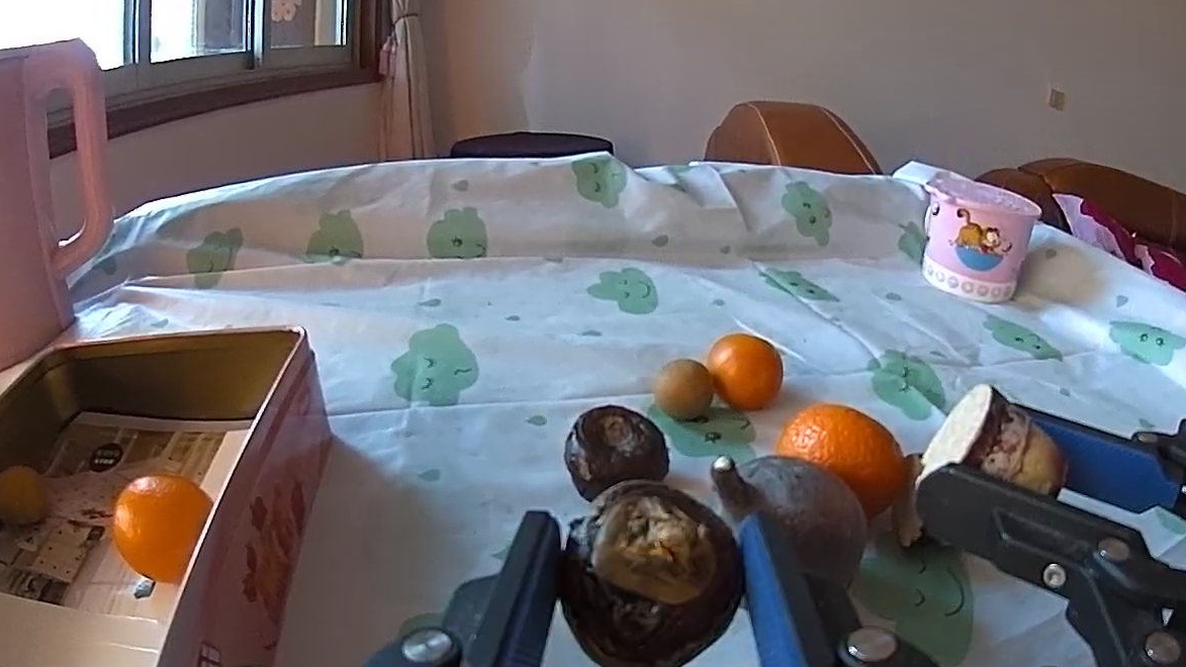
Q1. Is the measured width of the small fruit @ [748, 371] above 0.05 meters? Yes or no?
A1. no

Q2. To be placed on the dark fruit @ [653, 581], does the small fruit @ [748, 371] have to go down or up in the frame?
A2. down

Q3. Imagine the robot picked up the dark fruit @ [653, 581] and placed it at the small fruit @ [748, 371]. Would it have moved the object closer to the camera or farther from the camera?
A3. farther

